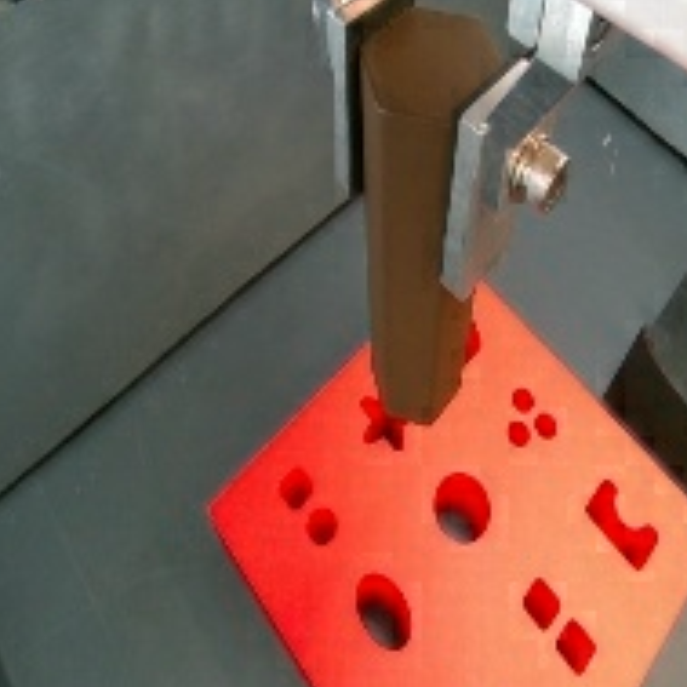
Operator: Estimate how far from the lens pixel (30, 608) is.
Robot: 38.5 centimeters.
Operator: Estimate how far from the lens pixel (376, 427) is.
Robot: 40.7 centimeters.
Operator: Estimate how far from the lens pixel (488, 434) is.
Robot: 37.5 centimeters.
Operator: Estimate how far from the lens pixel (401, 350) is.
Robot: 17.5 centimeters.
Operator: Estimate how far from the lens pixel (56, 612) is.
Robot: 38.4 centimeters.
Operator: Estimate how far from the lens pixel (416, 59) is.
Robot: 13.0 centimeters.
